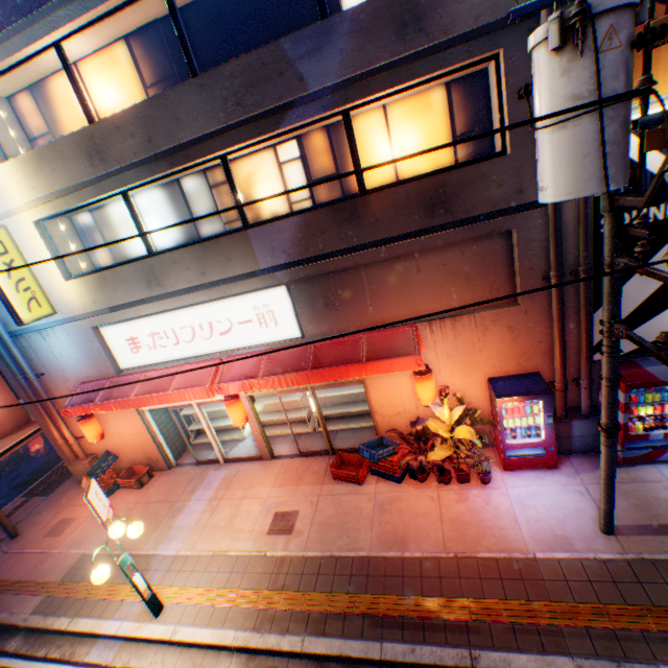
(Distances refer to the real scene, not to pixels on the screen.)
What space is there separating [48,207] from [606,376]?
1238 centimetres

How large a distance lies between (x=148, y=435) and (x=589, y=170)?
12.6 m

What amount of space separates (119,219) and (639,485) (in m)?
13.9

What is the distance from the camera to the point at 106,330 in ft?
32.5

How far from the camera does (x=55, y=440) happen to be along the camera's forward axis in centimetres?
1206

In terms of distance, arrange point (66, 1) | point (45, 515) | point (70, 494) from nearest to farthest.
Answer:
point (66, 1) → point (45, 515) → point (70, 494)

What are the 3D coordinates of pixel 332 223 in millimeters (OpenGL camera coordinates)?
(-34, 2398, -7273)

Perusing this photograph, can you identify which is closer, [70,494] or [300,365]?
[300,365]

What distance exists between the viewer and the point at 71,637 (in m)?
7.18

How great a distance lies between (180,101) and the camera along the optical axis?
6.88m

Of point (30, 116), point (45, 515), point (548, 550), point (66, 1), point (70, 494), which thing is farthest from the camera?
point (70, 494)

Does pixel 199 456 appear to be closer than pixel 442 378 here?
No

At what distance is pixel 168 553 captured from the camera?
27.2 feet

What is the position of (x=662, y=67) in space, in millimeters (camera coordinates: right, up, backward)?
(5129, 4167, -5219)

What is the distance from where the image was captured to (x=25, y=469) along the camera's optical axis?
14.8 m

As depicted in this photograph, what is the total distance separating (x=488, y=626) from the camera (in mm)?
5340

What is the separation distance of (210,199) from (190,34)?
3345 millimetres

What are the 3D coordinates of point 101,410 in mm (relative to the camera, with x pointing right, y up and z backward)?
(-6638, -2193, -9547)

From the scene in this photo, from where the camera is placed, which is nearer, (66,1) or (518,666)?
(518,666)

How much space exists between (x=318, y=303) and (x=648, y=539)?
7.77 m

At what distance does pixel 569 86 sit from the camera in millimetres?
3137

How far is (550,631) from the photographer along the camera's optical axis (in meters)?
5.09

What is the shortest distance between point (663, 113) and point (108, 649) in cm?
1139
